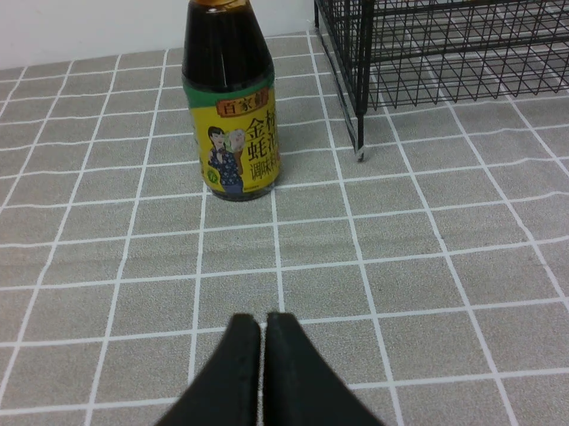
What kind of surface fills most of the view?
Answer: It is a pale tiled surface with a grid of light grout lines.
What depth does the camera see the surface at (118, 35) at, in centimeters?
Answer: 53.7
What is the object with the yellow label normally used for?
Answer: It is normally used for holding and pouring a liquid, probably a sauce.
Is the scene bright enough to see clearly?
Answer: Yes, the scene is evenly and brightly lit, with only soft shadows.
